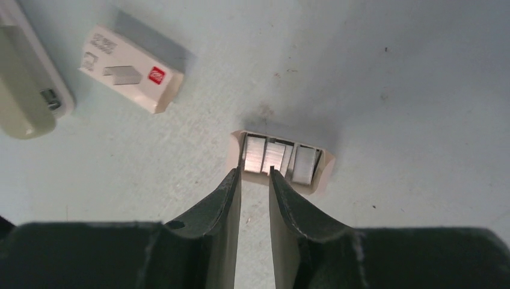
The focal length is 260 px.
the small cardboard staple box near (119, 64) z-depth: 15.1 cm
left or right the small cardboard staple box near (119, 64): left
